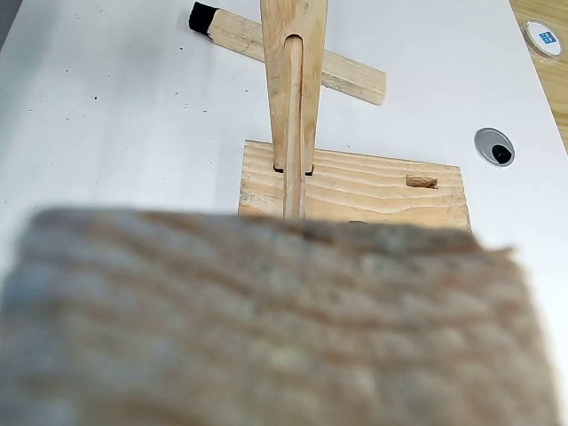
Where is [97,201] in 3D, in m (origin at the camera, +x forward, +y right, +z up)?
(0.241, -0.171, 0.019)

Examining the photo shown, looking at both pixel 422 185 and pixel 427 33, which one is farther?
pixel 427 33

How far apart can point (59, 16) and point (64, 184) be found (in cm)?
21.0

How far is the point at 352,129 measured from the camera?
304 millimetres

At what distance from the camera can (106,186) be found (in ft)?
0.810

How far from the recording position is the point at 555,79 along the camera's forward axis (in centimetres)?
38.8

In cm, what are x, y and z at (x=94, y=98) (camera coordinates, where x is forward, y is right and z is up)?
(27.1, -19.6, 12.5)

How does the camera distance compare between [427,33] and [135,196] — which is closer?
[135,196]

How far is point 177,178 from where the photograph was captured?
10.19 inches

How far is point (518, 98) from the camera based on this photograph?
0.354 meters

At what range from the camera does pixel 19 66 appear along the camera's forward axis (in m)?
0.270

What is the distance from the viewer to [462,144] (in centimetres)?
31.9

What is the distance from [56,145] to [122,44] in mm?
133

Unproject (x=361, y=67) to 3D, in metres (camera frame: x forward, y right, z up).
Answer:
(0.312, 0.084, 0.180)

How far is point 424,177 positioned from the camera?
10.28 inches

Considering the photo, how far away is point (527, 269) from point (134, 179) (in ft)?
1.343

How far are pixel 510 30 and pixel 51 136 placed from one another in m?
0.608

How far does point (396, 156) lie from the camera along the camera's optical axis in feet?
0.989

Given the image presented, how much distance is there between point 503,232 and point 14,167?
0.489m

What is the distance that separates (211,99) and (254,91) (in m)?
0.047
